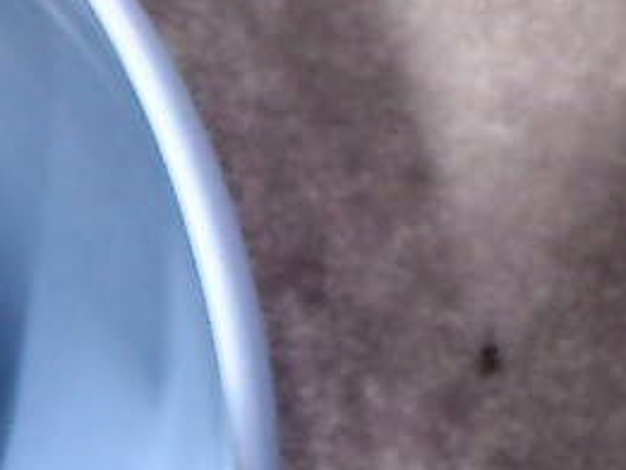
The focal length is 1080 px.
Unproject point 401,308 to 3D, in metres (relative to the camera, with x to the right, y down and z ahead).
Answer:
(0.011, 0.009, 0.131)

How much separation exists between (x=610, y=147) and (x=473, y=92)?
0.017m

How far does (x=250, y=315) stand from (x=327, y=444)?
3.0 cm

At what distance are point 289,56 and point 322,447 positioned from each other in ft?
0.163

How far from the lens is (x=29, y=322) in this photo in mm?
158

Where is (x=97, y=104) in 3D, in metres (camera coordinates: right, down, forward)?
(-0.030, -0.018, 0.151)

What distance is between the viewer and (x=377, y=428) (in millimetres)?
133

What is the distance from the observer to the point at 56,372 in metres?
0.157

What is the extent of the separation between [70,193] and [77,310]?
1.7 cm

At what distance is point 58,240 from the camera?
0.156 meters

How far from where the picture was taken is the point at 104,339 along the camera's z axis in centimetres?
15.2

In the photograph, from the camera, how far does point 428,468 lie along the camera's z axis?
13.0cm

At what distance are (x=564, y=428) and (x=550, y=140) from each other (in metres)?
0.032

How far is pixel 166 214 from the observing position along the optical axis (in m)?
0.146

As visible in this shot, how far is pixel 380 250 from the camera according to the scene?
132mm

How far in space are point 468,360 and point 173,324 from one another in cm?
4.2

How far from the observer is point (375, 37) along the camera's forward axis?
5.15 inches

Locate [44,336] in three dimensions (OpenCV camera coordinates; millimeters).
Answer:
(-40, 15, 158)
